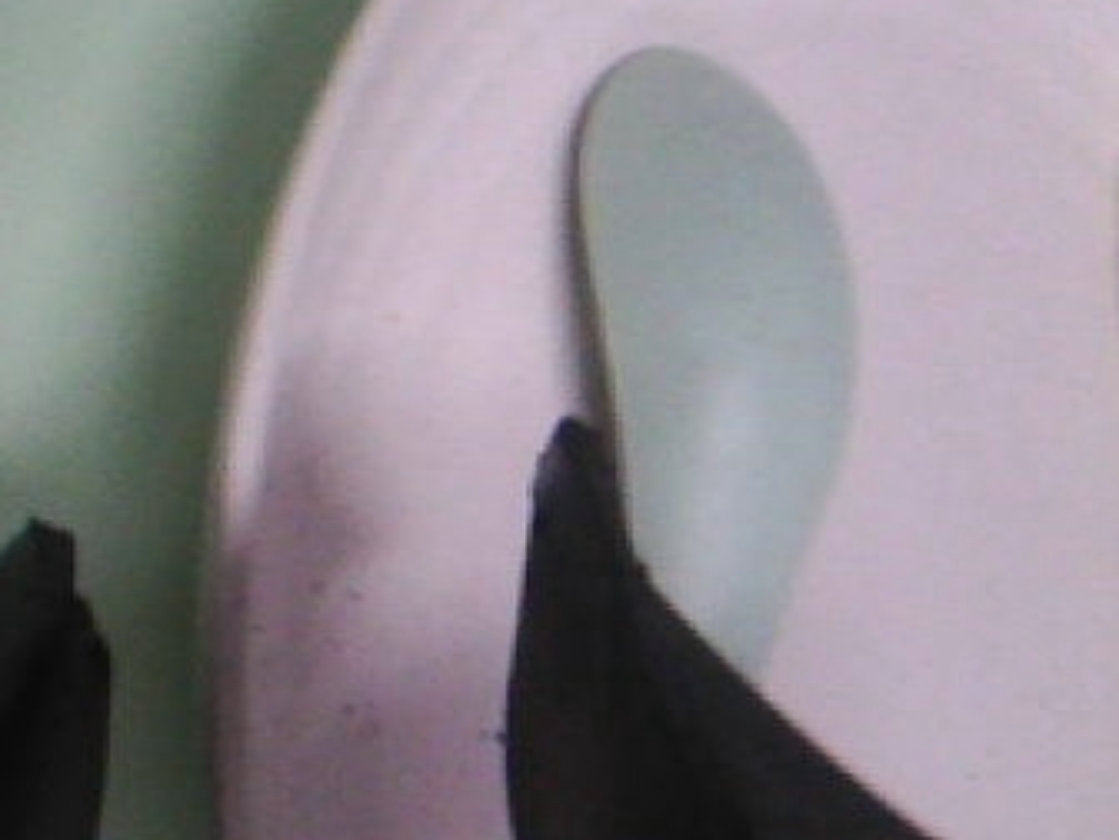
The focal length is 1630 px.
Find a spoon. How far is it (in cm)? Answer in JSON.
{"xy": [714, 238], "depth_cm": 17.3}
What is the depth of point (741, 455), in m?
0.172
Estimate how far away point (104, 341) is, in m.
0.152
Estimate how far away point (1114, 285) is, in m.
0.237
